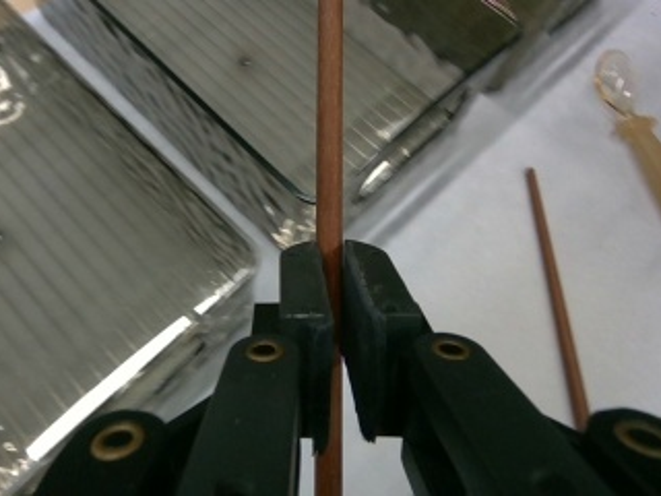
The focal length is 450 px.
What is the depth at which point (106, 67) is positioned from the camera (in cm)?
25.8

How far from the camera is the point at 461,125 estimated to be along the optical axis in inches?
11.86

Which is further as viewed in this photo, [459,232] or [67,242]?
[459,232]

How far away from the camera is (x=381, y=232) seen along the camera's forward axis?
10.35 inches

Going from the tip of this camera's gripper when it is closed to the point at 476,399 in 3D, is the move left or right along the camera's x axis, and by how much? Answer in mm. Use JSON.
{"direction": "right", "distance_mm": 18}

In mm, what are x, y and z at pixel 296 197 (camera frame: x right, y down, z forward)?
(-14, -20, 179)

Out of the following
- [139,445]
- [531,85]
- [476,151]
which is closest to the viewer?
[139,445]

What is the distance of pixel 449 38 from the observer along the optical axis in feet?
0.86

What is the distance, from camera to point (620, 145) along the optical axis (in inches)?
12.34

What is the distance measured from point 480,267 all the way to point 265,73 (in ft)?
0.60

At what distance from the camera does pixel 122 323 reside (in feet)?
0.72

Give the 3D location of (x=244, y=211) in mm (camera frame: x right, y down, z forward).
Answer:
(-48, -20, 247)

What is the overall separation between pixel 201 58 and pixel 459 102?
0.17 meters

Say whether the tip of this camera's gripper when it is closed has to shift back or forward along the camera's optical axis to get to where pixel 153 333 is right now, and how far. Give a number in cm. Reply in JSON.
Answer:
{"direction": "forward", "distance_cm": 10.7}

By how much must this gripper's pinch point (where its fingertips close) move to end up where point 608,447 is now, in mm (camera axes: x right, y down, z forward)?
(33, 16, -57)

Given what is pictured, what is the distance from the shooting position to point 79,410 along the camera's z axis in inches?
7.96

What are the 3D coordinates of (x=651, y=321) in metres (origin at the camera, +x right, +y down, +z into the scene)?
(0.180, 0.041, 0.266)

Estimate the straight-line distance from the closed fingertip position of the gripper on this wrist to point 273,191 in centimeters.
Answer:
8.9

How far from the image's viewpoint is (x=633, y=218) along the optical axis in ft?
0.96

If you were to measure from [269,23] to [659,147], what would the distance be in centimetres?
26.8

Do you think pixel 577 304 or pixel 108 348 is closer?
pixel 108 348

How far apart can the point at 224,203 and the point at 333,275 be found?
176 mm

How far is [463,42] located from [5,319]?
28.6 cm

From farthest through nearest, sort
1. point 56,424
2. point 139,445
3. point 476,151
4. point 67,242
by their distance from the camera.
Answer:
1. point 476,151
2. point 67,242
3. point 56,424
4. point 139,445

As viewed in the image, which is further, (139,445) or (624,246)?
(624,246)

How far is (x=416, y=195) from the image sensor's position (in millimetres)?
276

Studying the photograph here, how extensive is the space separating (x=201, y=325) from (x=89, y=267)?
10.6 centimetres
